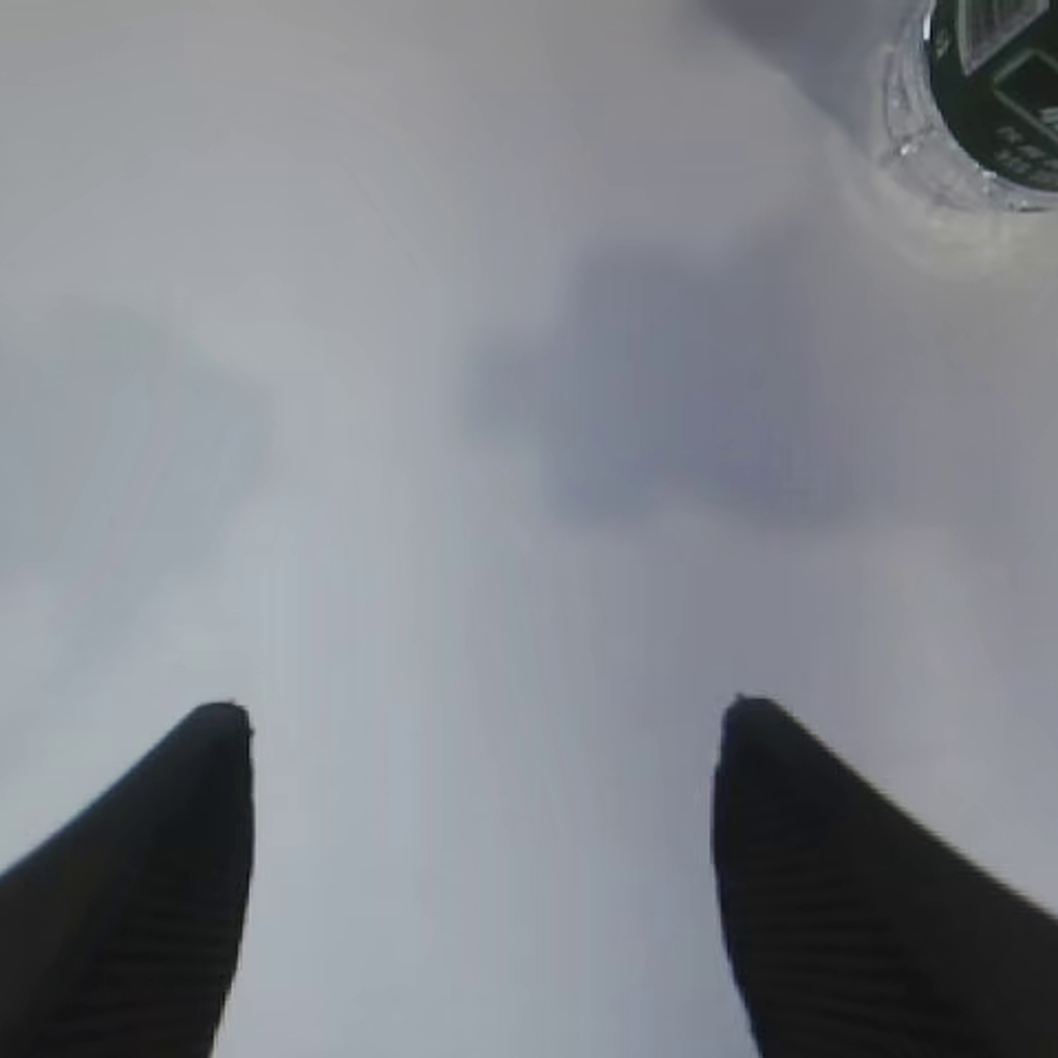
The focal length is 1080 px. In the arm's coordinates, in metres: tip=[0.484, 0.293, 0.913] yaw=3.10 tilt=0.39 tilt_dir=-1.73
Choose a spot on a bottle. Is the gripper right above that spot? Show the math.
Bottle: pixel (1026, 104)
Spot straight below the gripper: (450, 638)
Gap right in the picture: about 0.110 m
Gap up in the picture: about 0.110 m
Picture right, in the arm's axes = (cos(yaw), sin(yaw)) = (cos(3.10), sin(3.10)) = (-0.999, 0.042)
Picture up, in the arm's axes = (-sin(yaw), cos(yaw)) = (-0.042, -0.999)
Move = gap right * picture right + gap up * picture up = 0.110 * (-0.999, 0.042) + 0.110 * (-0.042, -0.999) = (-0.115, -0.105) m
Target = tip + move = (0.484, 0.293) + (-0.115, -0.105) = (0.369, 0.188) m
Length of the move = sqrt((-0.115)^2 + (-0.105)^2) = 0.156 m
Lined up (within 0.02 m)? 0.156 >= 0.02, so no
